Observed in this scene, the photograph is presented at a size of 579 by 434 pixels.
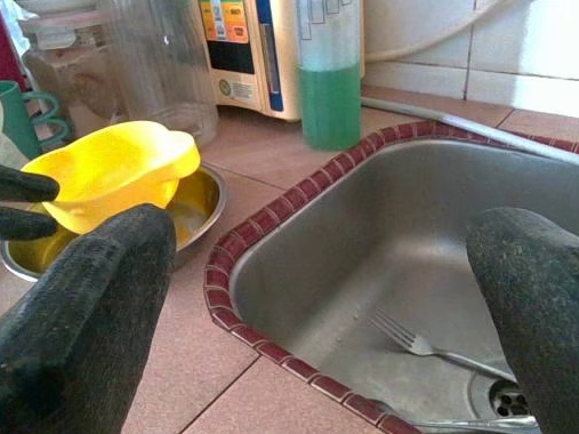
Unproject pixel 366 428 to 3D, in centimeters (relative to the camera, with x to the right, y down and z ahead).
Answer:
(3.6, 9.9, 21.9)

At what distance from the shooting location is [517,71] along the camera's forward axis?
1.612 ft

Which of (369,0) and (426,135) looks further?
(369,0)

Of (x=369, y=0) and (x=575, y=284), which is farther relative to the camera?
(x=369, y=0)

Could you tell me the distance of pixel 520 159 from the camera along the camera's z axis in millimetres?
437

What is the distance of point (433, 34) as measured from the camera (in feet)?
1.74

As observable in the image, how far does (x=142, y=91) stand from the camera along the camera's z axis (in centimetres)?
46.9

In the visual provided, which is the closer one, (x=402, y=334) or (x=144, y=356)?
(x=144, y=356)

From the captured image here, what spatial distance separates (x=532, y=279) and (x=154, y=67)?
446 millimetres

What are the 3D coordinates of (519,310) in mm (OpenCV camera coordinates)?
(40, 16, 81)

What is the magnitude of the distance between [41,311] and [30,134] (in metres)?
0.46

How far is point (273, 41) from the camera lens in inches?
17.61

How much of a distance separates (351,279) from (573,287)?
0.43 m

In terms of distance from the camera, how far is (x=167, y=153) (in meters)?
0.35

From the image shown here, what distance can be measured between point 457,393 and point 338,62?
1.024 ft

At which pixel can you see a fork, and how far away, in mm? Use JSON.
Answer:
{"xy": [421, 347], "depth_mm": 449}

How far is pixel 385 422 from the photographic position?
22.3 centimetres

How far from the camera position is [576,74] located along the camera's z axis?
0.46 metres
